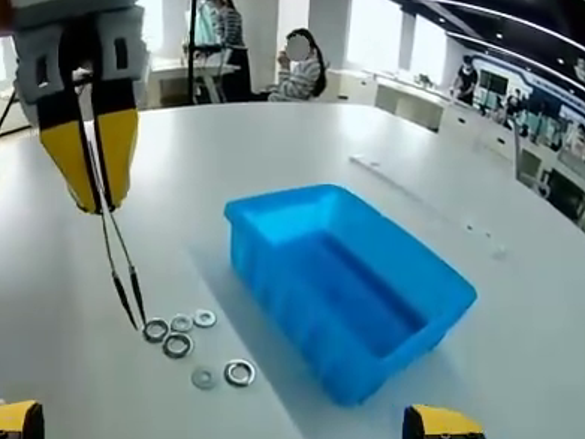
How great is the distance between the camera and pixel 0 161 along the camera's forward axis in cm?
41.5

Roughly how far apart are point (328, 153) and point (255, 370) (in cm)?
43.2

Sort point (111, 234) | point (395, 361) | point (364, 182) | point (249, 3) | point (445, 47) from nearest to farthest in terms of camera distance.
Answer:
point (395, 361)
point (111, 234)
point (364, 182)
point (249, 3)
point (445, 47)

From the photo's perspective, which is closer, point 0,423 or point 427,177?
point 0,423

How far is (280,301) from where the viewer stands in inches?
7.85

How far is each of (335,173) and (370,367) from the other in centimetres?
36.6

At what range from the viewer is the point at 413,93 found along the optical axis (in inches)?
118.00

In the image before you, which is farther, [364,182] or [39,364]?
[364,182]

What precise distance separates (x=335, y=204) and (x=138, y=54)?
0.213 m

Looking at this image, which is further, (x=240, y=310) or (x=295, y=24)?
(x=295, y=24)

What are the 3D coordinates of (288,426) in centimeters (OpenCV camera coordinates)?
(0.2, 11.2, 14.7)

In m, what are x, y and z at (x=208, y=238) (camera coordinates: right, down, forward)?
(-0.077, 0.017, 0.284)

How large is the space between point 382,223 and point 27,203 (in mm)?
406

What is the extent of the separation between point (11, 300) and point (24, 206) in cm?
18.1

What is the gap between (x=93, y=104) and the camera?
0.126 m

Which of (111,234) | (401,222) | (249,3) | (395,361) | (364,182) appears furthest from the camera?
(249,3)

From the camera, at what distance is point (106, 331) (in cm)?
17.4

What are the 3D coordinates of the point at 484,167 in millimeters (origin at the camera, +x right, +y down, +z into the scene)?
(552, -166, 777)

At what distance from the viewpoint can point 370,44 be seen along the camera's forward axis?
4.505 m

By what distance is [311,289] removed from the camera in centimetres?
17.4

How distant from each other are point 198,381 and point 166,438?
0.041 meters

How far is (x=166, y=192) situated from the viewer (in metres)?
0.350

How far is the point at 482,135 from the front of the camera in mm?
2129
